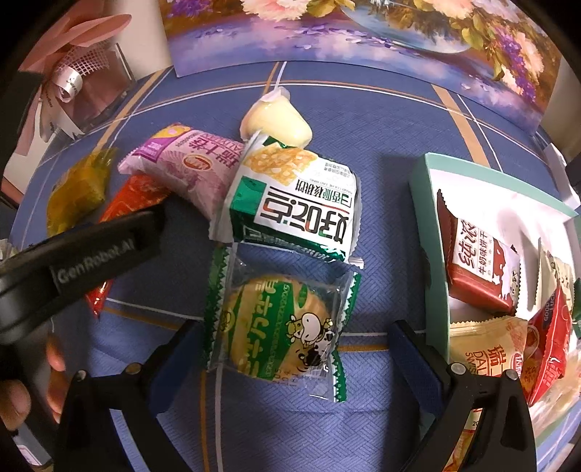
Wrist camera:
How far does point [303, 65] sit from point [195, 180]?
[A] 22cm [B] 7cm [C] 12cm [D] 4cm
A
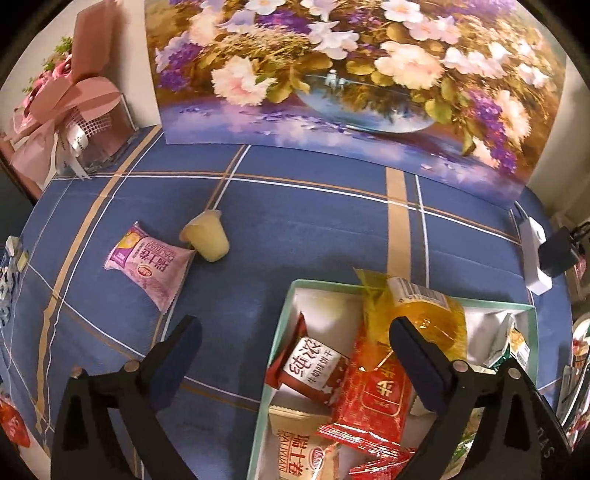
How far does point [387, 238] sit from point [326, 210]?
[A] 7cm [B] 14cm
A
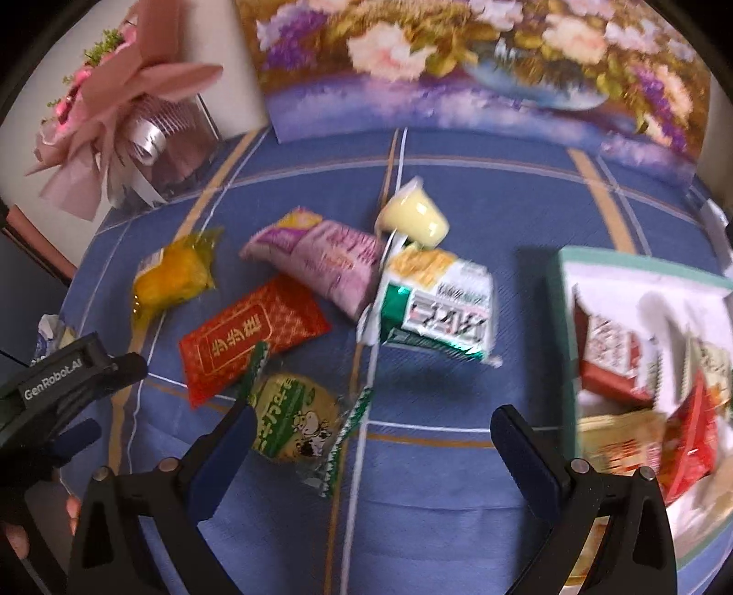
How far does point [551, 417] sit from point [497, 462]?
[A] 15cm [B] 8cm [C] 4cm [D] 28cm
C
